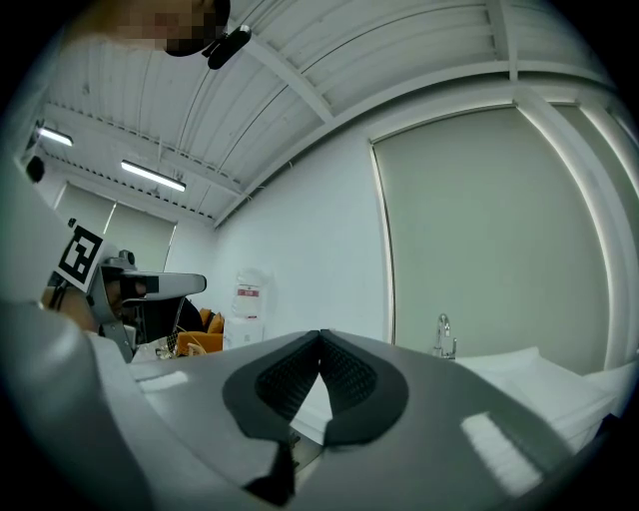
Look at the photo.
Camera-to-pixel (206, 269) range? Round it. 3.2 metres.
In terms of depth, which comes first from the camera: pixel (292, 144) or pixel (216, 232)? Pixel (292, 144).
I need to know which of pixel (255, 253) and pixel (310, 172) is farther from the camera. Pixel (255, 253).
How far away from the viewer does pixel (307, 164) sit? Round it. 1.5 metres.
